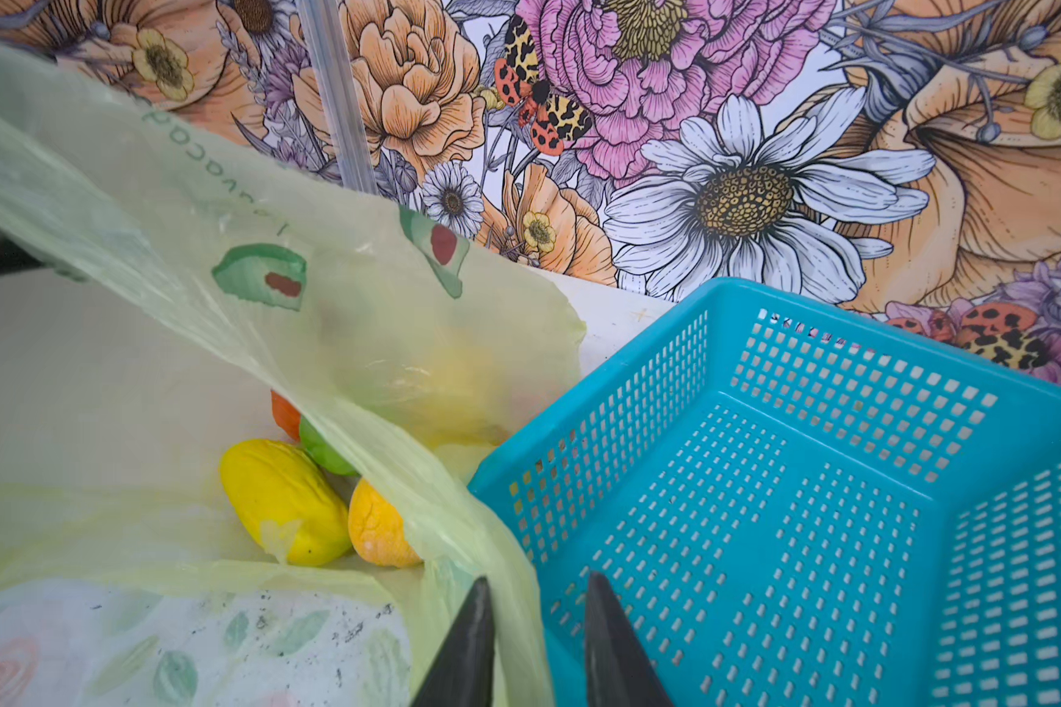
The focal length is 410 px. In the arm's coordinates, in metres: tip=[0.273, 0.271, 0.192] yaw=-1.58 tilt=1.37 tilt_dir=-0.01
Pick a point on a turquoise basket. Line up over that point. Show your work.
Turquoise basket: at (850, 510)
Where the gripper would land: (535, 609)
Gap right in the picture ≈ 0.248 m
Gap up in the picture ≈ 0.141 m
Picture right, in the arm's axes = (cos(yaw), sin(yaw)) = (cos(-1.58), sin(-1.58)) = (-0.009, -1.000)
Picture up, in the arm's axes = (-sin(yaw), cos(yaw)) = (1.000, -0.009)
Move = gap right * picture right + gap up * picture up = 0.248 * (-0.009, -1.000) + 0.141 * (1.000, -0.009) = (0.139, -0.249) m
New position = tip + move = (0.273, 0.271) + (0.139, -0.249) = (0.412, 0.022) m
Distance to move = sqrt(0.139^2 + (-0.249)^2) = 0.285 m
Lined up before moving (within 0.02 m)? 0.285 >= 0.02, so no
